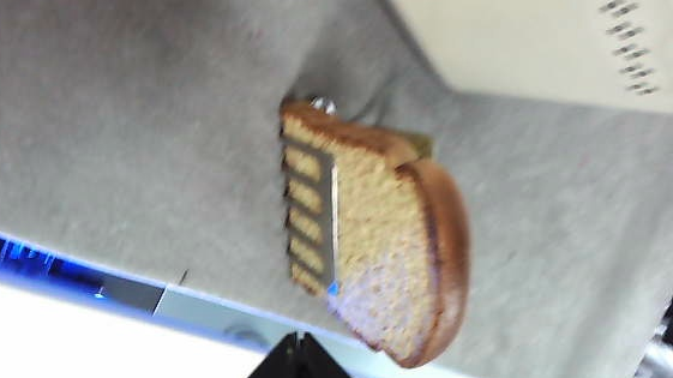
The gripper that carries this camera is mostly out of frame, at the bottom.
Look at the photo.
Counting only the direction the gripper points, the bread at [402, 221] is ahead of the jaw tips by 114 millimeters.
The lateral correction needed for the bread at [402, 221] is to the right.
